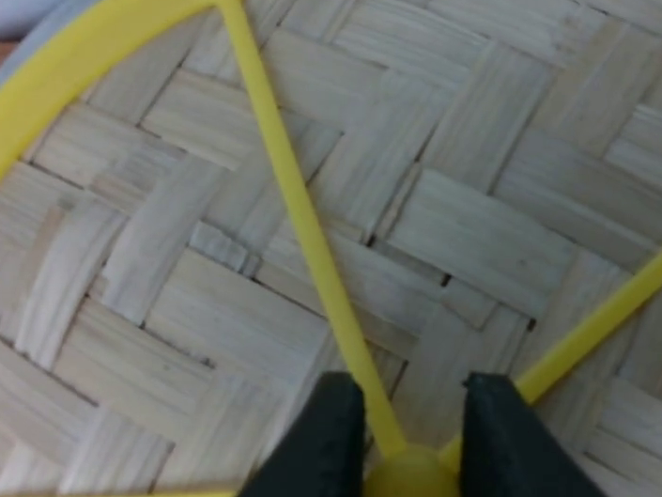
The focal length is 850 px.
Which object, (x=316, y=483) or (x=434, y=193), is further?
(x=434, y=193)

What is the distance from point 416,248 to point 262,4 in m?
0.05

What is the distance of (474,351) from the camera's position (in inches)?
4.47

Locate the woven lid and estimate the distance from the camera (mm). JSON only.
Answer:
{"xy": [467, 229], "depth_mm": 118}

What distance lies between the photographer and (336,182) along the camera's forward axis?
12.2cm

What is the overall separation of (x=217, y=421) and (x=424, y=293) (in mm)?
33

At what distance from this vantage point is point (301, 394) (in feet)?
0.38

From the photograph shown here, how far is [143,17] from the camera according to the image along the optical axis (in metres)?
0.14

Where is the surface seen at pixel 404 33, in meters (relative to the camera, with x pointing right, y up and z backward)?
(0.011, 0.033, -0.129)

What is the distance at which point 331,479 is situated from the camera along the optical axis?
8.8 centimetres

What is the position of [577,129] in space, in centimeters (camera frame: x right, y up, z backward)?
(3.5, 1.7, -11.9)

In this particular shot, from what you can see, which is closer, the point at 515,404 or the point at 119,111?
the point at 515,404

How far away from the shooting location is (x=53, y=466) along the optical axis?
4.74 inches

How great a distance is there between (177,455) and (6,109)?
0.06 meters

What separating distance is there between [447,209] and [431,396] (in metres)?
0.03

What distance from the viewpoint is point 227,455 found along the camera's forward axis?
11.6 cm

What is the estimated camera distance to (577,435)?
0.11 m
